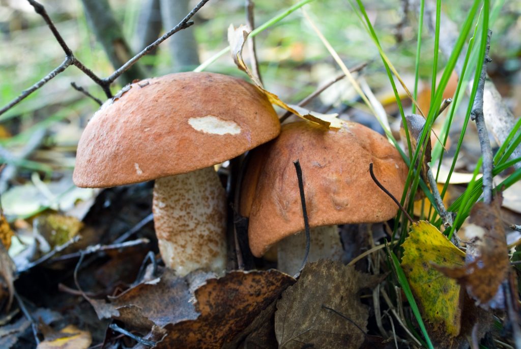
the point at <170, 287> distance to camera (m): 0.295
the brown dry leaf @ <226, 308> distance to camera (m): 0.231
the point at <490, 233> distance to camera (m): 0.190
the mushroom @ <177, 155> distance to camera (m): 0.237
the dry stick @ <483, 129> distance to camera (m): 0.220
